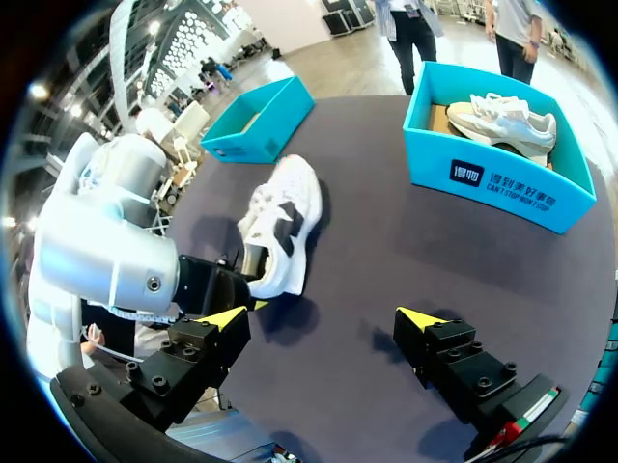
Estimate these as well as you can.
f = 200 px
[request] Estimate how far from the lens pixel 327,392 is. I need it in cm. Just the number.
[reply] 29.0
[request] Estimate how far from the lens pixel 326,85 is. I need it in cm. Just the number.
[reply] 223.0
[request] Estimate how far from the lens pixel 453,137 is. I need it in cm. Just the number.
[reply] 21.4
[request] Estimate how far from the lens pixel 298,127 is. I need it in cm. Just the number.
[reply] 60.2
